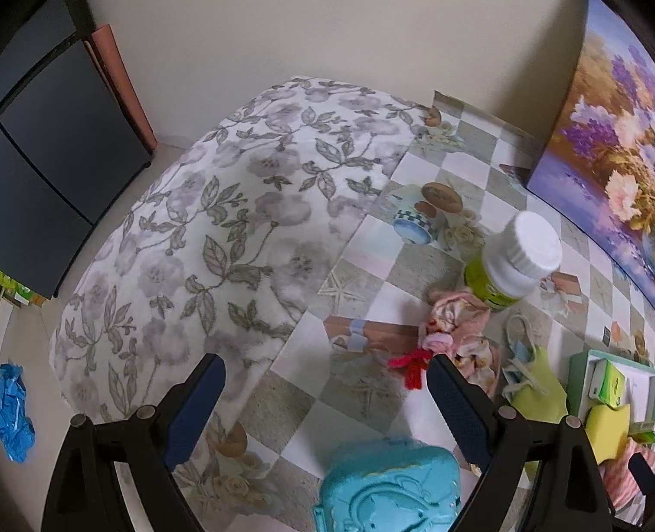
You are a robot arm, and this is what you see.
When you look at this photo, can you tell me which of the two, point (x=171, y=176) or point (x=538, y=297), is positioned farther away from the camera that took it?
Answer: point (x=171, y=176)
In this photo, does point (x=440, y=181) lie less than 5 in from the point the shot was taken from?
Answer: no
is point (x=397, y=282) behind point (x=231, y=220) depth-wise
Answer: no
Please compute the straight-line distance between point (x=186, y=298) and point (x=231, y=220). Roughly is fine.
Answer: approx. 4 in
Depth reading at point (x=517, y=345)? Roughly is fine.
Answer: approx. 8 in
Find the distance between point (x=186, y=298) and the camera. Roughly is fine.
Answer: approx. 10 in
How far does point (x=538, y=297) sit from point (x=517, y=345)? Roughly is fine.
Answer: approx. 3 in
